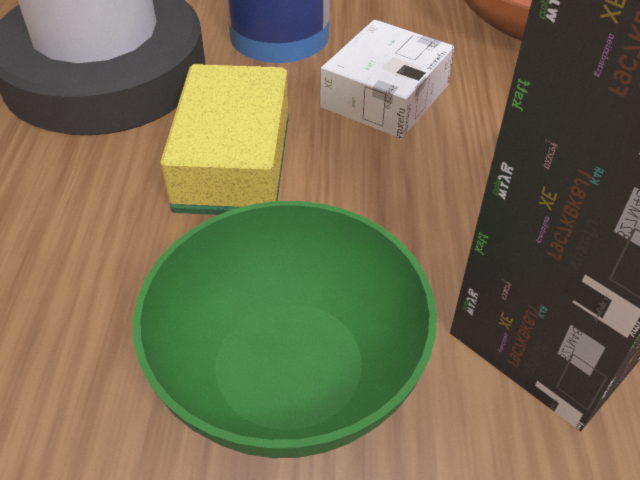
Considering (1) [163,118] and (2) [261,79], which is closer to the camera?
(2) [261,79]

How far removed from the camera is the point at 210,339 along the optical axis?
31.0 centimetres

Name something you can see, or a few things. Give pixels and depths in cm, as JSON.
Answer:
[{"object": "sponge", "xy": [226, 139], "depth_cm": 35.8}, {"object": "bowl", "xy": [285, 328], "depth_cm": 31.9}]

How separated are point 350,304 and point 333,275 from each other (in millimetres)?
16

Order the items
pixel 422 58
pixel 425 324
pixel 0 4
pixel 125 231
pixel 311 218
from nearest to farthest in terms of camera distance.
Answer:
pixel 425 324 < pixel 311 218 < pixel 125 231 < pixel 422 58 < pixel 0 4

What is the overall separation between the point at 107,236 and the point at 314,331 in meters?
0.124

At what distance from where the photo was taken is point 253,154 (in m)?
0.350

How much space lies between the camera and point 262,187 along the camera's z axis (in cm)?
35.5

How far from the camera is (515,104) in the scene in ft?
0.733

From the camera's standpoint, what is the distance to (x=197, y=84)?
39.0cm

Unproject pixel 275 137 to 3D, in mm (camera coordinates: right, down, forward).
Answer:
(-23, -53, 361)

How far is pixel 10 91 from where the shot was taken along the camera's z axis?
15.94 inches

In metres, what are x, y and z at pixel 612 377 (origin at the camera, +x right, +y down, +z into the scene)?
(0.108, 0.051, 0.258)

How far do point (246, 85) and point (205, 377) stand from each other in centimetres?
17.1

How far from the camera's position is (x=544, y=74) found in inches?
8.24

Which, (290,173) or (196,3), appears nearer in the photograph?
(290,173)

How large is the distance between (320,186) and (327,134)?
1.78 inches

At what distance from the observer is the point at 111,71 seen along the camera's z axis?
1.315 feet
